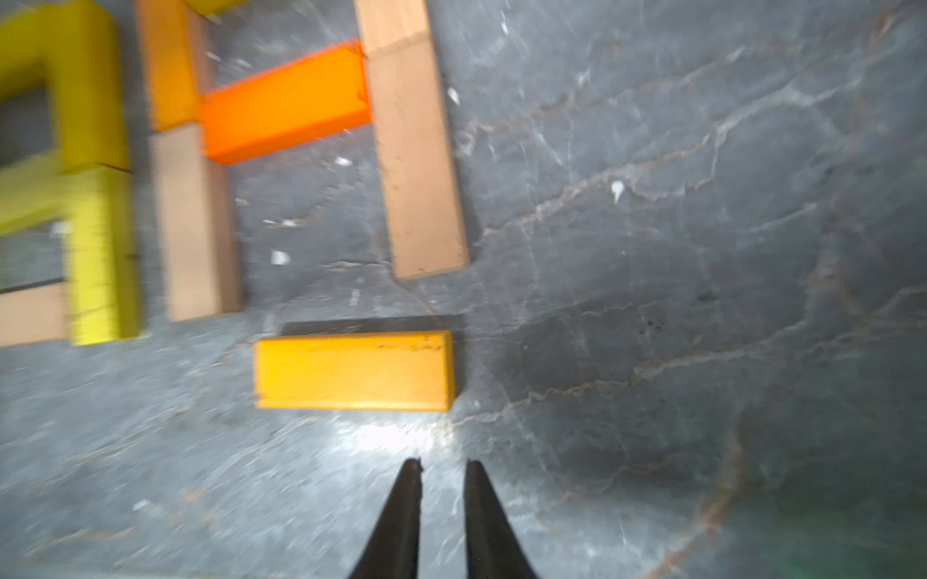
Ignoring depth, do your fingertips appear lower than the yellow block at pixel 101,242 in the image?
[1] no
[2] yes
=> 2
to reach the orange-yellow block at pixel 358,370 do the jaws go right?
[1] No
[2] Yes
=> 1
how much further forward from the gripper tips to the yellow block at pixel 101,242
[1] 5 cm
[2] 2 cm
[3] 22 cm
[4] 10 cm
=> 4
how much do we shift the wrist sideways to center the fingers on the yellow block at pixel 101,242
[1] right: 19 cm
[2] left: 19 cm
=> 2
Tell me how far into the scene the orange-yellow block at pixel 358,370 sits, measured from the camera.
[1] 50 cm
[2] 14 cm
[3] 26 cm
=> 2
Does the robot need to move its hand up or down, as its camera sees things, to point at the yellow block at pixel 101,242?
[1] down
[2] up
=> 2
